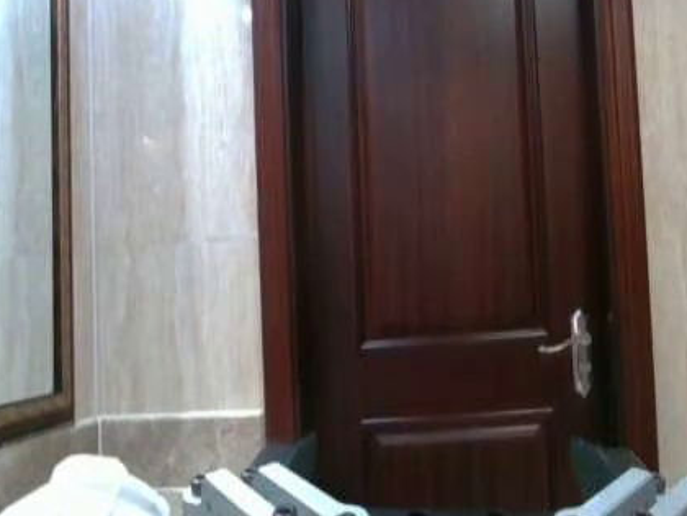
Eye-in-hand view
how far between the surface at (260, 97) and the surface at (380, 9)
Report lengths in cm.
33 centimeters
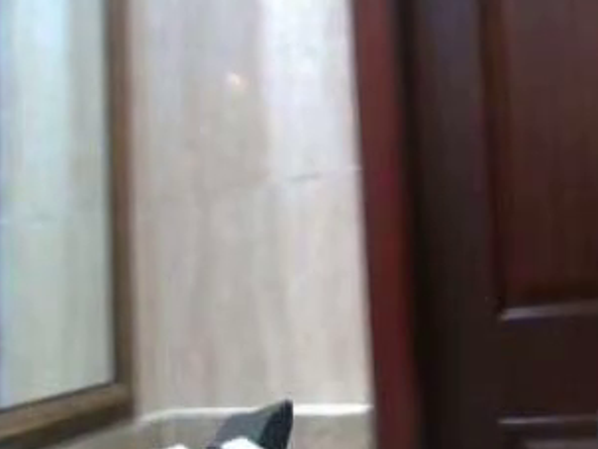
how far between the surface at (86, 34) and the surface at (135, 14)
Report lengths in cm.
11 centimeters
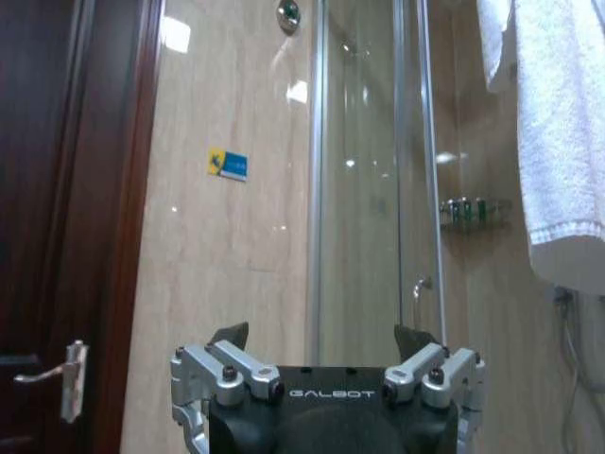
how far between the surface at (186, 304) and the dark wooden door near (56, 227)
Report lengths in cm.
38 centimeters
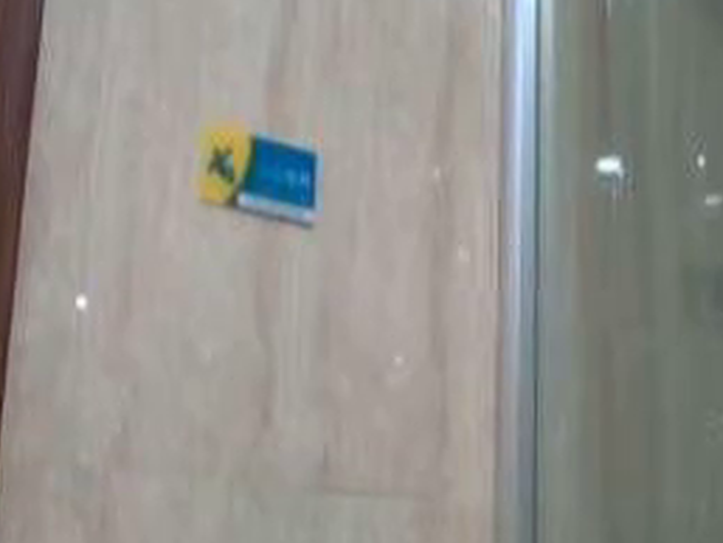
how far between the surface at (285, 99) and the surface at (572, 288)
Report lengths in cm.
35 centimeters
